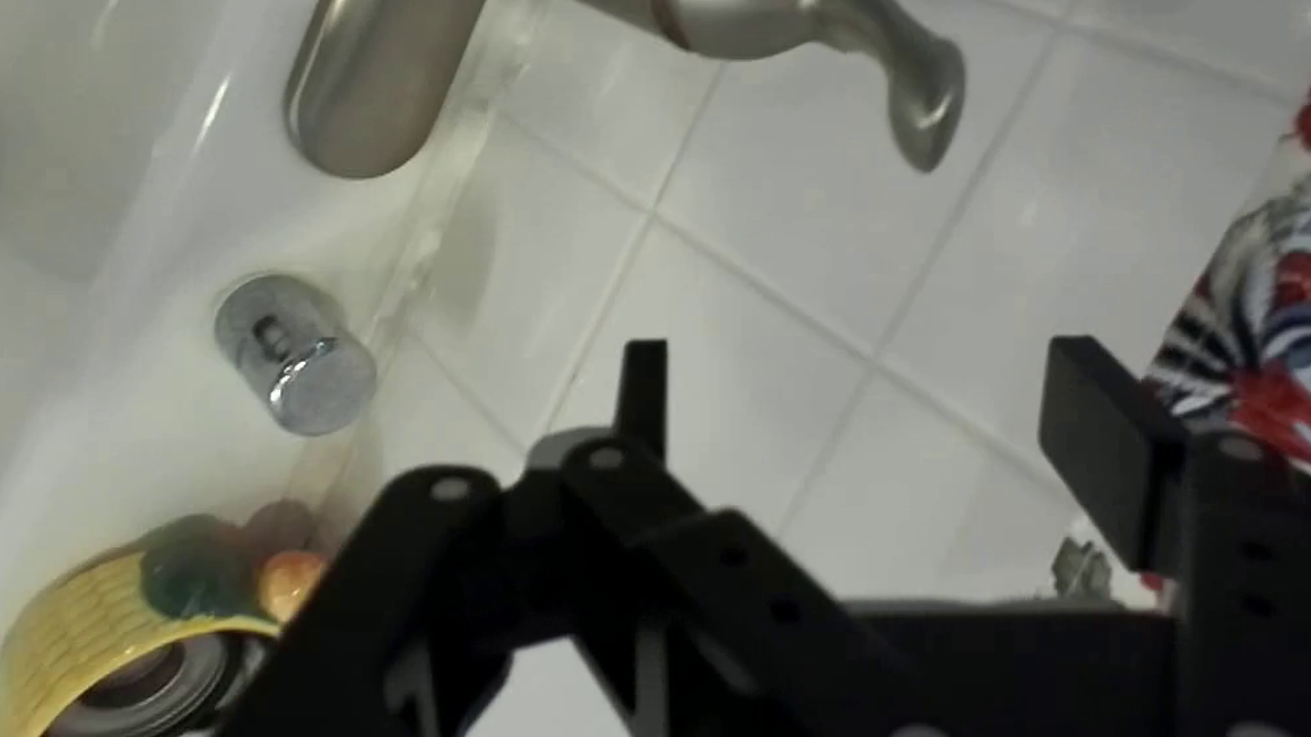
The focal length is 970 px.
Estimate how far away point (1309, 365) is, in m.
0.155
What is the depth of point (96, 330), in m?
0.364
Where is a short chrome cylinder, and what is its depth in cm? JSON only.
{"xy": [298, 354], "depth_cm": 35.8}
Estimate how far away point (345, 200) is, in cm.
40.4
